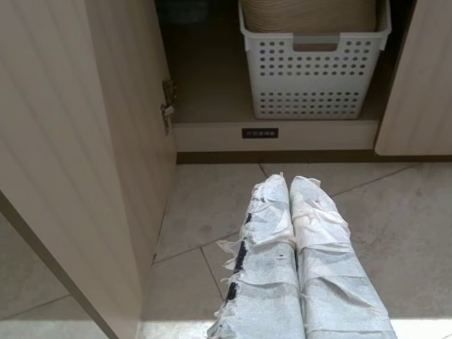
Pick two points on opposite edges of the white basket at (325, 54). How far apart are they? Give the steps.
Real size ≈ 24.4 cm
Edges: (249, 67), (384, 45)
Apparent size = √((384 − 249)² + (67 − 45)²) = 137 px
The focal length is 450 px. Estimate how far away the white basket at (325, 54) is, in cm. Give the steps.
Depth = focal length × real size ÷ apparent size = 450 × 24.4 ÷ 137 = 80.1 cm
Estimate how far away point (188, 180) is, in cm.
95.4
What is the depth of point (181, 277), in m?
0.830
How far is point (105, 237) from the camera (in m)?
0.592
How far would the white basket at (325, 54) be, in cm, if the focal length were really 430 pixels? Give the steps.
Depth = focal length × real size ÷ apparent size = 430 × 24.4 ÷ 137 = 76.6 cm
